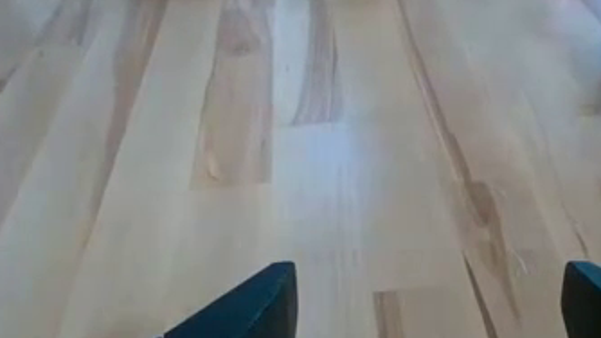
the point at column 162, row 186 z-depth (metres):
0.321
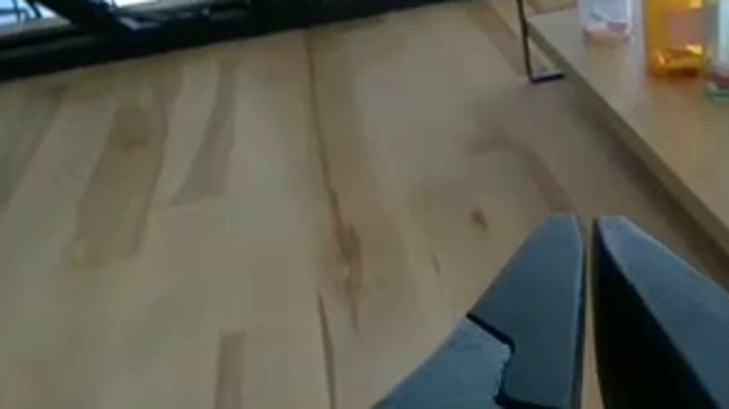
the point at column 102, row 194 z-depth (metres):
0.515
